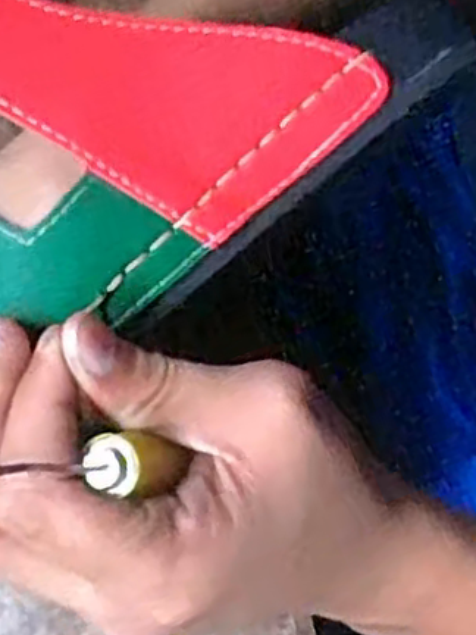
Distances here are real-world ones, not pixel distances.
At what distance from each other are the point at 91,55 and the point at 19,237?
54mm

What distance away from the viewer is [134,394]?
9.14 inches

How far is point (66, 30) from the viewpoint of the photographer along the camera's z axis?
0.248 metres

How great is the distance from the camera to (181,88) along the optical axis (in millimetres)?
261

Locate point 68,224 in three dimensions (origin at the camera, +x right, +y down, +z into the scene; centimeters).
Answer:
(-4.5, -2.5, 24.5)

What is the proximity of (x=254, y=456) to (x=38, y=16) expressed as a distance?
0.127 metres

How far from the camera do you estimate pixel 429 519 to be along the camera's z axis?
279mm

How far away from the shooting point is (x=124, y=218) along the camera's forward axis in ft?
0.824

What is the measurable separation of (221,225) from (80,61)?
0.192ft

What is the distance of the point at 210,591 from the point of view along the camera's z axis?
22.5cm

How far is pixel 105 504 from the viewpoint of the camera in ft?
0.695

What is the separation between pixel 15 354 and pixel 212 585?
0.238 ft

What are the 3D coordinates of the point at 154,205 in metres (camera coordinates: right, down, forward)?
(-0.023, -0.031, 0.255)

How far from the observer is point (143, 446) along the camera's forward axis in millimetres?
234

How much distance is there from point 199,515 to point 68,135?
0.102 metres

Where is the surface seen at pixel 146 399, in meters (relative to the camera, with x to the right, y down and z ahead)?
(-0.023, 0.020, 0.233)

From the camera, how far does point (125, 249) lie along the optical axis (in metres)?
0.252
